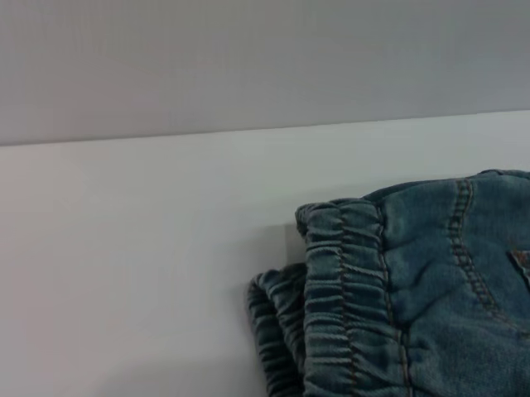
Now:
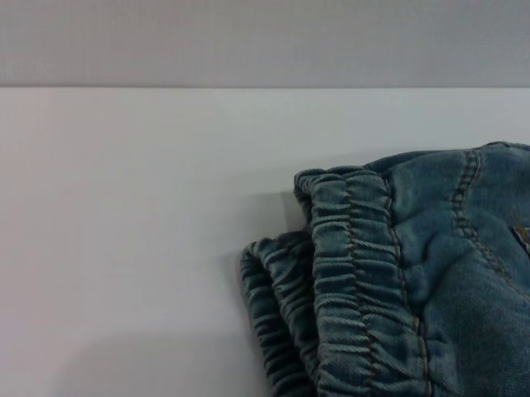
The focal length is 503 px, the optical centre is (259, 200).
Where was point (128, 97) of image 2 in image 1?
[142, 138]
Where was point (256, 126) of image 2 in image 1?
[262, 160]
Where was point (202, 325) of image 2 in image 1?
[216, 353]
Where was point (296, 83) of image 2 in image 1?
[300, 117]
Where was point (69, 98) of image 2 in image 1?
[87, 141]
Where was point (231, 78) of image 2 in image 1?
[237, 115]
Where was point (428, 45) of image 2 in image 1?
[424, 76]
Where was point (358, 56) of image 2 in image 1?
[357, 89]
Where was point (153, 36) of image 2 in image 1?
[163, 82]
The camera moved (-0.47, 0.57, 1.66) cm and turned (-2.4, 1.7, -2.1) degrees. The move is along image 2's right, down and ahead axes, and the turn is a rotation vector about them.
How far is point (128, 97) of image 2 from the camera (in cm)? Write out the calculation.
Match in image 1: (142, 138)
Lens distortion: small
Without the rotation = (142, 138) rotated by (2.4, -1.7, 2.1) degrees = (128, 111)
Shift in y = 111 - 97 = 14 px
Pixels from centre = 111 - 200 = -89 px
Depth = (focal length * move down - pixels from centre * move ahead) / shift = (503 * 0.57 - (-89) * 1.66) / 14 = (286.71 - (-147.74)) / 14 = 434.45 / 14 = 31.0 cm
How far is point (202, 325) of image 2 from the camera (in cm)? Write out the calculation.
Match in image 1: (216, 353)
Lens distortion: small
Without the rotation = (216, 353) rotated by (2.4, -1.7, 2.1) degrees = (196, 329)
Shift in x = 196 - 202 = -6 px, too small to triangulate
Depth ≈ 22.3 cm
